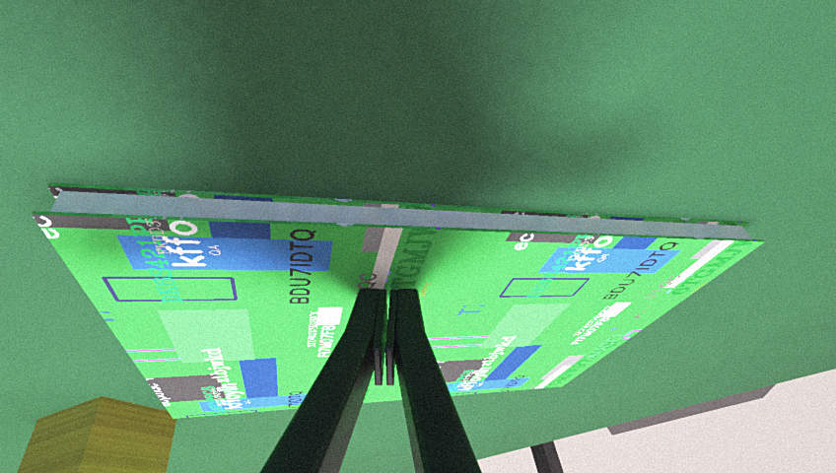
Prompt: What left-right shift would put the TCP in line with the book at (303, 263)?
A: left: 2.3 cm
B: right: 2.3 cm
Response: A

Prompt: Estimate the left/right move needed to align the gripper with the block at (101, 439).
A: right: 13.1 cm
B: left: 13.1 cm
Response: B

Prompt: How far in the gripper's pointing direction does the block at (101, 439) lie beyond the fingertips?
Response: 1.0 cm

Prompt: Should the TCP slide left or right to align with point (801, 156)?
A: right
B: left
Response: A

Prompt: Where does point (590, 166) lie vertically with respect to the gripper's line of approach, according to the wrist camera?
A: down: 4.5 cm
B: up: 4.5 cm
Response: B

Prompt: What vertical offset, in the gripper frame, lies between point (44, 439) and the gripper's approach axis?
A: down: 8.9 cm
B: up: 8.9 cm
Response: A

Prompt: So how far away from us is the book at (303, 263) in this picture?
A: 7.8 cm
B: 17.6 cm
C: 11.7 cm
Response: C

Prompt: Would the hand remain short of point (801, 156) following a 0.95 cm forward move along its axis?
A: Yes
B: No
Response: A

